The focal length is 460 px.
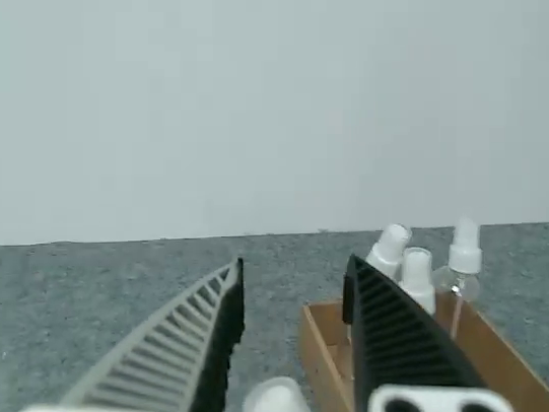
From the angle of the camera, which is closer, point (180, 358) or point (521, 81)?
point (180, 358)

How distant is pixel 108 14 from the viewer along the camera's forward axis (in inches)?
19.95

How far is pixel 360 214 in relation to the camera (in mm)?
686

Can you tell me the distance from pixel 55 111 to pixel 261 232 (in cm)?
31.0

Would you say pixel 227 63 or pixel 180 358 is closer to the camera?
pixel 180 358

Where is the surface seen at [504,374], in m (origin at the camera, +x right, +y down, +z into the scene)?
(0.198, 0.145, 0.392)

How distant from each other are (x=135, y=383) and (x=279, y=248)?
1.751 feet

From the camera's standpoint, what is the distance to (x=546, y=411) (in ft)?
1.137

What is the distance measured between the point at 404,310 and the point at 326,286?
0.456 metres

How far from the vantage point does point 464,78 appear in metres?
0.582

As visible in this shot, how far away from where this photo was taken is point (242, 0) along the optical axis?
51.1 centimetres

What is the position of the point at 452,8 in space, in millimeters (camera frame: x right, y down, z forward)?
(213, -237, 538)

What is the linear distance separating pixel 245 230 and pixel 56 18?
35.1cm

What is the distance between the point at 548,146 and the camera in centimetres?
64.7

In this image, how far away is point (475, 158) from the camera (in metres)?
0.653

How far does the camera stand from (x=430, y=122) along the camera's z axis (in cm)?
61.4

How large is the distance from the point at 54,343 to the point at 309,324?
0.243 meters

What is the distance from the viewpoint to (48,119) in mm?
560

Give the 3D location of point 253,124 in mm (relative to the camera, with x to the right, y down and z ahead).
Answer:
(-28, -107, 600)

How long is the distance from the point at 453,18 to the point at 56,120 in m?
0.495

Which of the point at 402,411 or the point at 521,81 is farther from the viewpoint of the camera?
the point at 521,81
